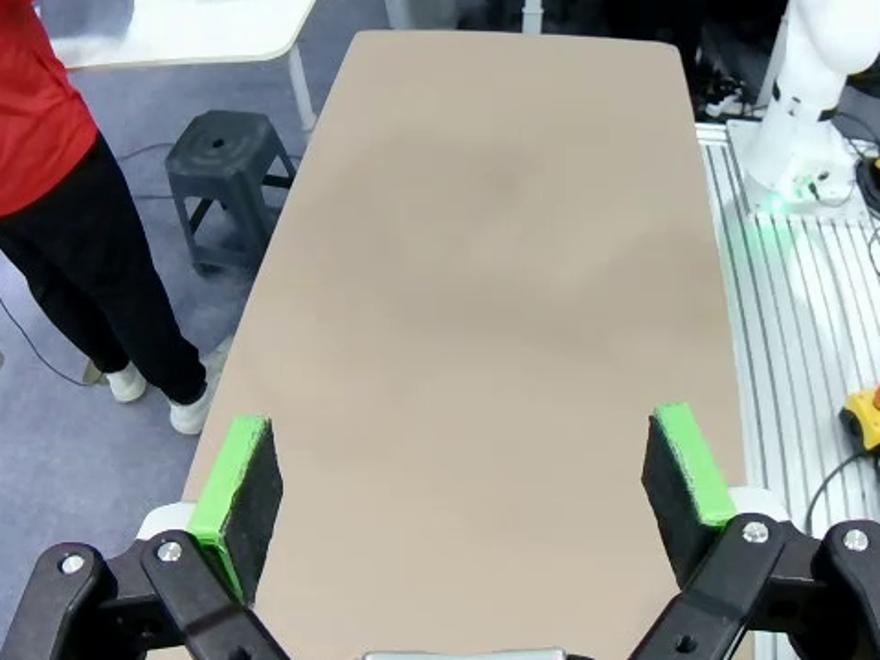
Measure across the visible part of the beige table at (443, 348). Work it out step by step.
Real span ≈ 59.7 cm
Endpoints: (229, 355), (729, 340)
Span in the image = √((729 − 229)² + (355 − 340)²) = 500 px
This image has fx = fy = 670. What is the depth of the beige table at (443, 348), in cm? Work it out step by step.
Distance from the camera = focal length × real span / span in the image = 670 × 59.7 / 500 = 80.0 cm
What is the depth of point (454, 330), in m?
0.774
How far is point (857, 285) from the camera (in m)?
0.960
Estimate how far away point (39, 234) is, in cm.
100.1
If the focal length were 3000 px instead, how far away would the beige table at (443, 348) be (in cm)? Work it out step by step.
Distance from the camera = focal length × real span / span in the image = 3000 × 59.7 / 500 = 358.2 cm
